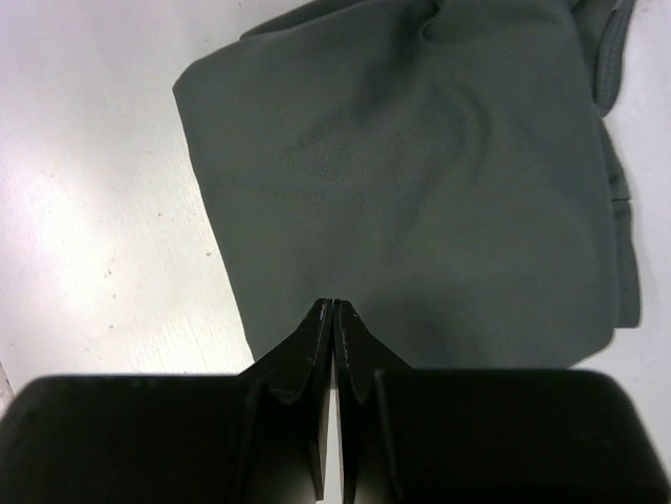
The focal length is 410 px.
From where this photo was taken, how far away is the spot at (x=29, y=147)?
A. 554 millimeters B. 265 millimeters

B.

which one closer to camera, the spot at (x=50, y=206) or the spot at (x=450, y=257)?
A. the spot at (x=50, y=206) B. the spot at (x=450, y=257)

B.

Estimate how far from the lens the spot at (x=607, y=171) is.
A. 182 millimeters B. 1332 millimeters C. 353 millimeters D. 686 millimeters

A.

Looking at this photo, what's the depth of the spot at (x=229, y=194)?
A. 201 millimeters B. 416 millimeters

A.

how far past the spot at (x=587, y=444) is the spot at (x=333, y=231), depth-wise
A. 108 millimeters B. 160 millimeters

B.

